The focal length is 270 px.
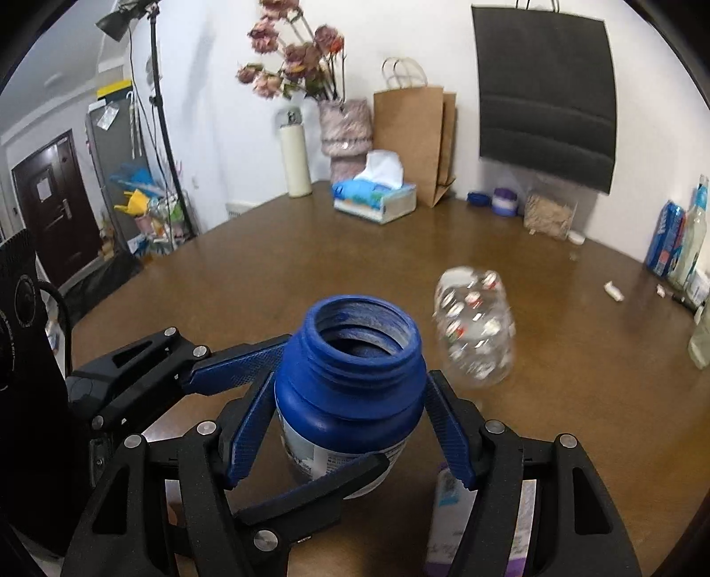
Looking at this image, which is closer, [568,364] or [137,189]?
[568,364]

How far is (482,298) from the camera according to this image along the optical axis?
0.20 m

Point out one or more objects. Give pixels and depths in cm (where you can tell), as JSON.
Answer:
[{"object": "tissue box", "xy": [378, 199], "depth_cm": 44.4}, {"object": "blue jar", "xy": [350, 391], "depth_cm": 8.5}, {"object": "white flask", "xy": [295, 160], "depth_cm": 59.9}, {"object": "brown table", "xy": [577, 400]}, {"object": "paper bag", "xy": [412, 141], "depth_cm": 49.4}, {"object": "clear patterned plastic cup", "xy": [477, 328]}]

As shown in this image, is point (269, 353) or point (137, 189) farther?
point (137, 189)

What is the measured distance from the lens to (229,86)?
78.2 centimetres

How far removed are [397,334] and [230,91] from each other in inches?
48.62

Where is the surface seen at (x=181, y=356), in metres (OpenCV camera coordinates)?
(-0.078, 0.025, 0.107)

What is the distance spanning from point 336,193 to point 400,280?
0.904 feet

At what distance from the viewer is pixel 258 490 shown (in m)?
0.15

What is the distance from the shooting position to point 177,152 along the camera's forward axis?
1.34 metres

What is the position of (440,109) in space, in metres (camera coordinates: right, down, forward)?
(0.177, -0.380, 0.421)

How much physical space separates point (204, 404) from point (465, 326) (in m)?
0.23

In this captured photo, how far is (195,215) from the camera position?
162.4 centimetres

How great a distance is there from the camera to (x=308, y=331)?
3.56 inches

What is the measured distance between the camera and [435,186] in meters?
0.50

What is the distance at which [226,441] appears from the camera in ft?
0.23

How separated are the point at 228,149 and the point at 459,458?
1.35m

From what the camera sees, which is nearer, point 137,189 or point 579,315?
point 579,315
